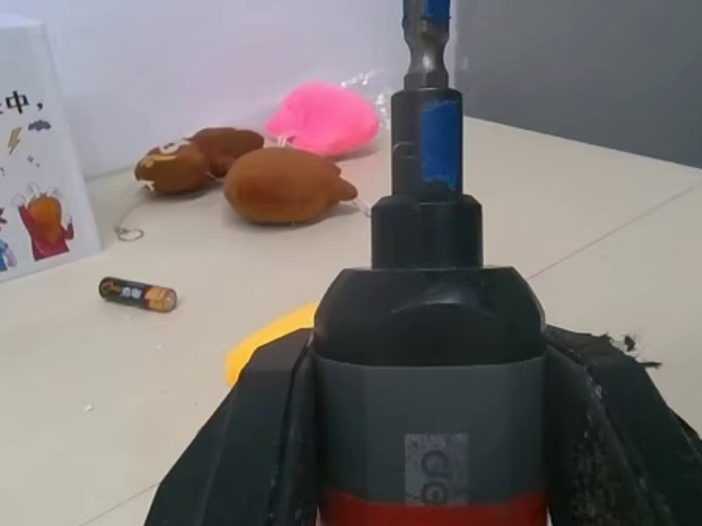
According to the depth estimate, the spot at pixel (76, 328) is 35.5 centimeters from the camera.
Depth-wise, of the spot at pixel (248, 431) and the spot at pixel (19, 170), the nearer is the spot at pixel (248, 431).
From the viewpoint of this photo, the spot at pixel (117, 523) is 22.8 centimeters away.
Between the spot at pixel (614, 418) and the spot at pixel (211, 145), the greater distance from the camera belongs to the spot at pixel (211, 145).
